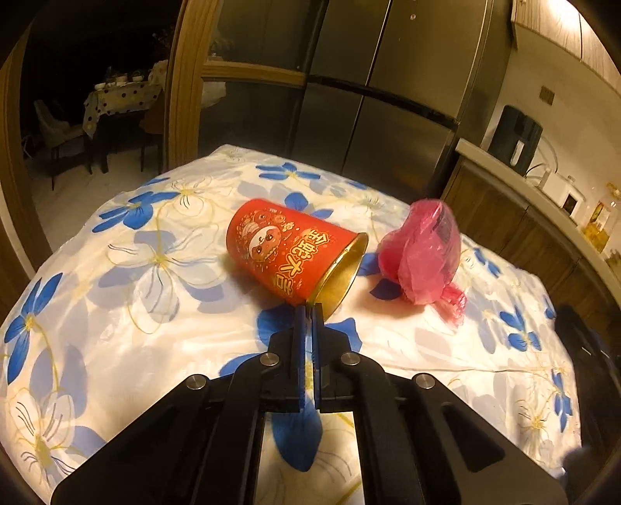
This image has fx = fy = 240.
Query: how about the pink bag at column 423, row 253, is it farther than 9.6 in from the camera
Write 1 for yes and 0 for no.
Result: 0
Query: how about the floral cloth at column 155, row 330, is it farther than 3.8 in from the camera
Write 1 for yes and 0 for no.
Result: 1
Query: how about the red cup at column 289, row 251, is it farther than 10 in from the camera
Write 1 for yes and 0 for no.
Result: 0
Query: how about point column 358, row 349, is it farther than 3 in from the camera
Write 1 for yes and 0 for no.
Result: 1
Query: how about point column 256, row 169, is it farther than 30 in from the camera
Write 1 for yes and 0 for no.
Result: 0
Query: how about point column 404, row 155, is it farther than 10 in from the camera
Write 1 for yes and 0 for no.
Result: 1
